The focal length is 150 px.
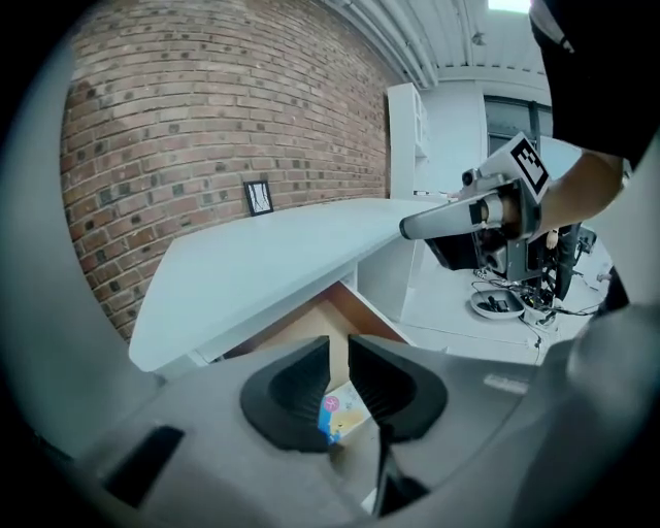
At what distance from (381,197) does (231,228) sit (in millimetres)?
1460

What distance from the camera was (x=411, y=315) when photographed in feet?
3.25

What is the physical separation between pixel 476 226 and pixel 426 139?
2237 mm

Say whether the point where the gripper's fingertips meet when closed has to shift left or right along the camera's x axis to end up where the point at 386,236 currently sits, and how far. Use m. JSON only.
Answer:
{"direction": "right", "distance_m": 0.087}

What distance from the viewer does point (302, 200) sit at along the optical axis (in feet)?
2.73

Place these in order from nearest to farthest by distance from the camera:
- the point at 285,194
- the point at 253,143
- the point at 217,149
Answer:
1. the point at 217,149
2. the point at 253,143
3. the point at 285,194

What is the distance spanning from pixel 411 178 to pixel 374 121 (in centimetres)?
65.3

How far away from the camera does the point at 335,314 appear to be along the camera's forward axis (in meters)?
0.41

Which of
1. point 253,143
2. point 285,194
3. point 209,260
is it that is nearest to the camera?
point 209,260

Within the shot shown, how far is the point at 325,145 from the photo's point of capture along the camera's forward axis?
835mm

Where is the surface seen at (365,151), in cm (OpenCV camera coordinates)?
(25.7, -92.5, 114.0)

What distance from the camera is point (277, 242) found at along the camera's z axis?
0.912ft

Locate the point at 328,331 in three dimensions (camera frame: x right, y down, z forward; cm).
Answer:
(-1.6, 17.7, 36.9)

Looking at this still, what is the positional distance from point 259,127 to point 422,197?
5.047ft

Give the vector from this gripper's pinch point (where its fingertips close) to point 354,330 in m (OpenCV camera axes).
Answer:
(0.043, 0.130, 0.278)

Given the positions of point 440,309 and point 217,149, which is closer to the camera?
point 217,149

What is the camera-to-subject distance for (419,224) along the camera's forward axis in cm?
13.3

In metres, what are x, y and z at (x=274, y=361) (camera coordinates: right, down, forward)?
(-0.031, 0.052, 0.070)

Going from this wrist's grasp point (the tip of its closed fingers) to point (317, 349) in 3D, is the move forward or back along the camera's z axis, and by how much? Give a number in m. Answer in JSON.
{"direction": "back", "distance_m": 0.019}

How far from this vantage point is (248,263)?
0.20 metres

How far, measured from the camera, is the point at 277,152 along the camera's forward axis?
0.64 meters

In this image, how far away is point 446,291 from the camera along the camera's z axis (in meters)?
1.17

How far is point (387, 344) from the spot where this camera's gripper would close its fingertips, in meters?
0.03

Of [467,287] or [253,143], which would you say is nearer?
[253,143]

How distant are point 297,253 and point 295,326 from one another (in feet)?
0.71

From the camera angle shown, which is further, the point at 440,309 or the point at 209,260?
the point at 440,309

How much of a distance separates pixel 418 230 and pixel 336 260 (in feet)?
0.33
